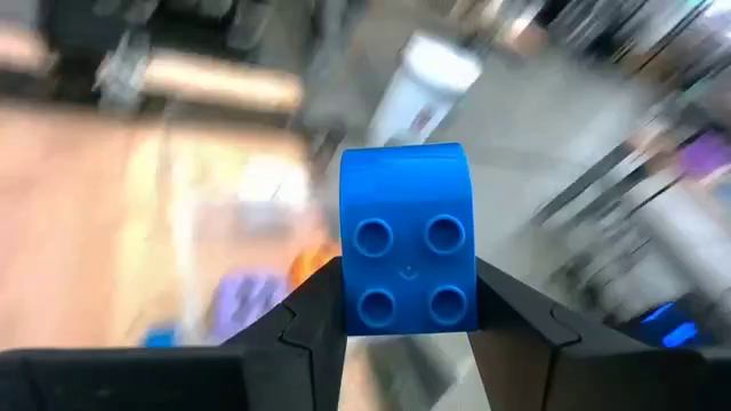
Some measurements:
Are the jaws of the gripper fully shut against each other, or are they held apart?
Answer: The jaws are held apart by an object between them.
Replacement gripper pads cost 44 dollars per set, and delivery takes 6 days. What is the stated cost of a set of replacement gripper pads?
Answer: 44 dollars per set
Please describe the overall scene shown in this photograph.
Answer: A black gripper is in the foreground, with a blue toy-like block bearing four round, hollow studs between its jaws. Behind it, a light wooden surface with several blurred items, including a purple one, appears on the left. A grey floor, a white cylindrical container and other indistinct equipment are visible further back.
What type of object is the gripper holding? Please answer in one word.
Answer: Block
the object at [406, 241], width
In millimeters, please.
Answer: 31 millimetres
